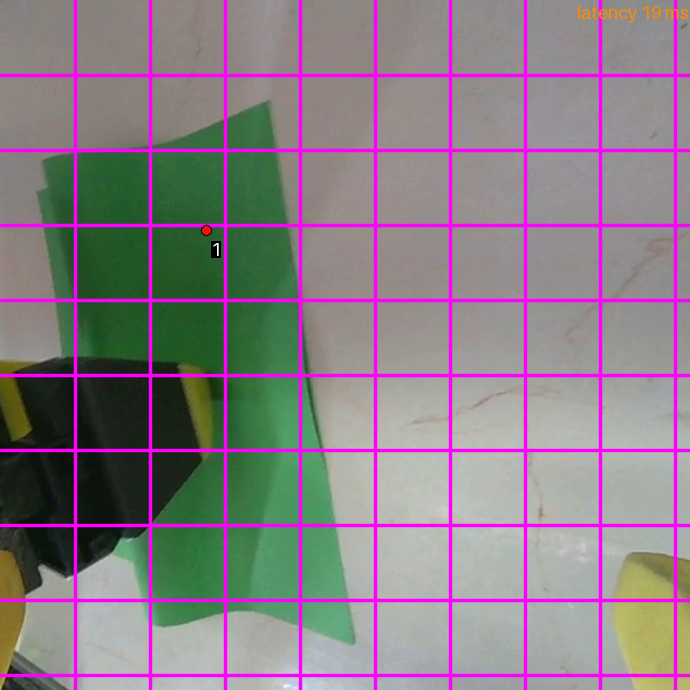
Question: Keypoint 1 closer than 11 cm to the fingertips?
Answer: no

